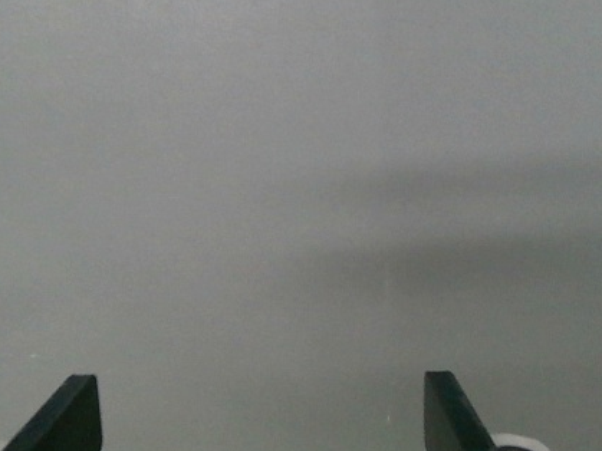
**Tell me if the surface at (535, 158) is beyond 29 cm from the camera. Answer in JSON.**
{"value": true}

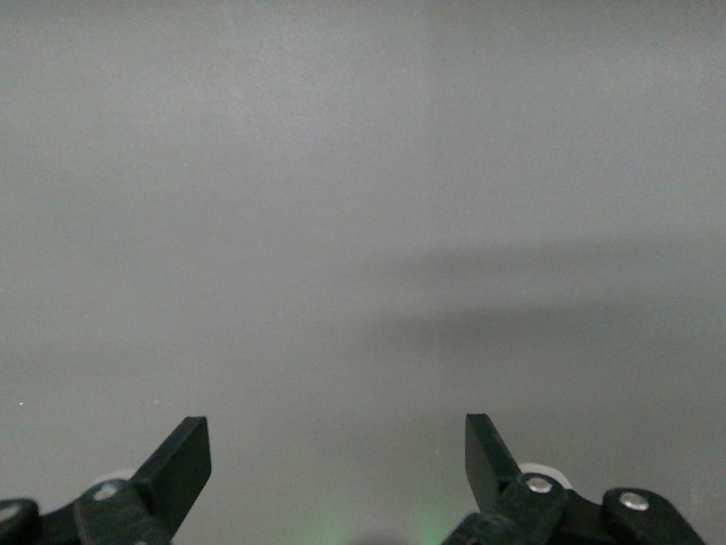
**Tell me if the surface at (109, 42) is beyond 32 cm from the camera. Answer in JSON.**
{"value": true}

